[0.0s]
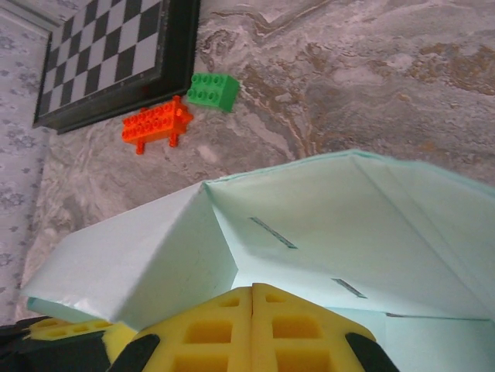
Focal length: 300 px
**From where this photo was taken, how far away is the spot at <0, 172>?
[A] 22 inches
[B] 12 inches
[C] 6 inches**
A

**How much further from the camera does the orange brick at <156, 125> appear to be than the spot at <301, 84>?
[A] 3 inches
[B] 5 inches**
A

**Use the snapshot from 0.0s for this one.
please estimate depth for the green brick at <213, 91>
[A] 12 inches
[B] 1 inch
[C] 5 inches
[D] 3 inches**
A

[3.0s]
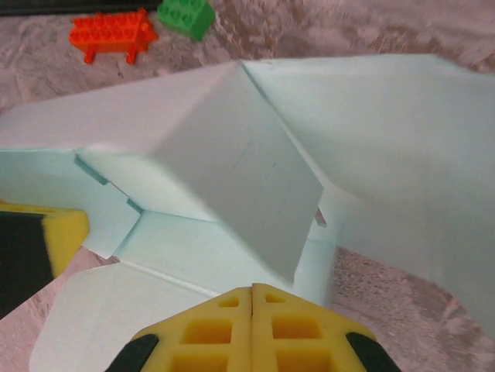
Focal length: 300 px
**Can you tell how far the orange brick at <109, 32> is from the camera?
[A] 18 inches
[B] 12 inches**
B

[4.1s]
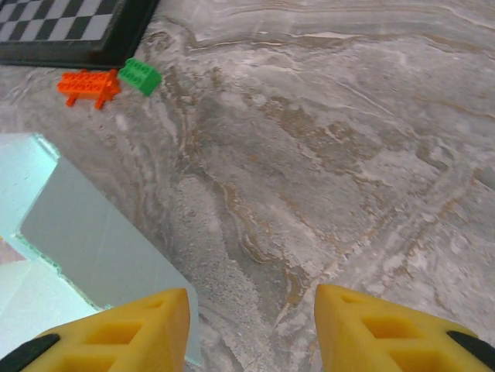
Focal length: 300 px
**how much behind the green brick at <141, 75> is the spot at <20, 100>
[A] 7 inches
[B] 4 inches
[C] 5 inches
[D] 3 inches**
C

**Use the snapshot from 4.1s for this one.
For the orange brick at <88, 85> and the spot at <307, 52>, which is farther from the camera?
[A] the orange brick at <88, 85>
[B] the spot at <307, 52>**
A

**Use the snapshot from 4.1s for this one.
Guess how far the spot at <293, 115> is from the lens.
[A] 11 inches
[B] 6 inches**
A

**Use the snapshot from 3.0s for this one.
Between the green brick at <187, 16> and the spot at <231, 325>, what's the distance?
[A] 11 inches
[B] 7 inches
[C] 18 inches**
A

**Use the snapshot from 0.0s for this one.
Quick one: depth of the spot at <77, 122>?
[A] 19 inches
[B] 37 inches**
A

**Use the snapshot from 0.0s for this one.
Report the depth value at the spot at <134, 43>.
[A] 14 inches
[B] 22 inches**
A

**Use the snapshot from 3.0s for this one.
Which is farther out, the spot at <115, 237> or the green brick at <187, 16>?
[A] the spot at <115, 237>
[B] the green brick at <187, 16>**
B

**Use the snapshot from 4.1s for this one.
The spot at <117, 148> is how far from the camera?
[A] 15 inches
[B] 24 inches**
A

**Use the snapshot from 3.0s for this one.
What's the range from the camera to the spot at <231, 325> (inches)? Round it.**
3 inches.

